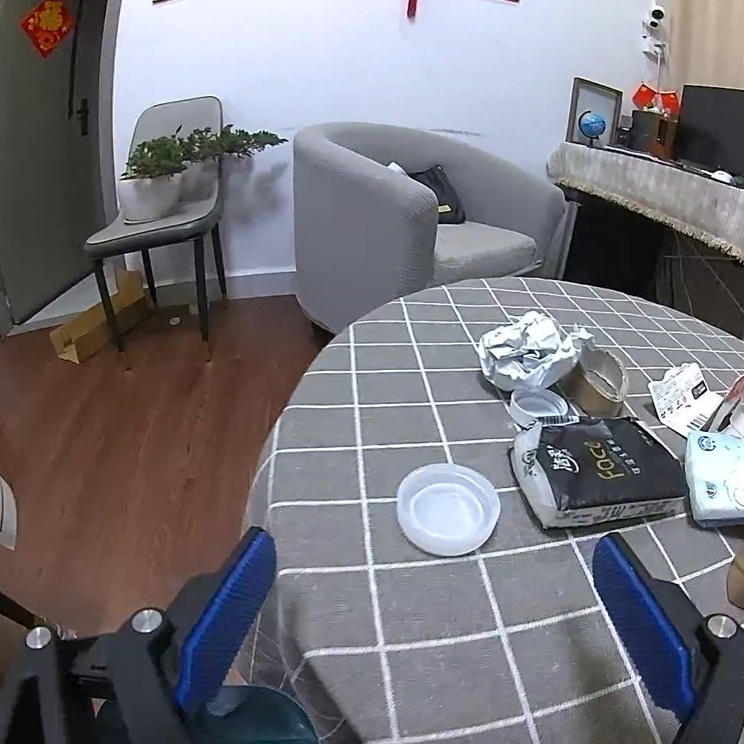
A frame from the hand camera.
Side to side, the width of the white lid @ [448, 509] is about 4.1cm.
Measured from the camera, the white lid @ [448, 509] is 16.8cm away.
Looking through the camera, the grey armchair @ [370, 239] is about 87.8cm away.
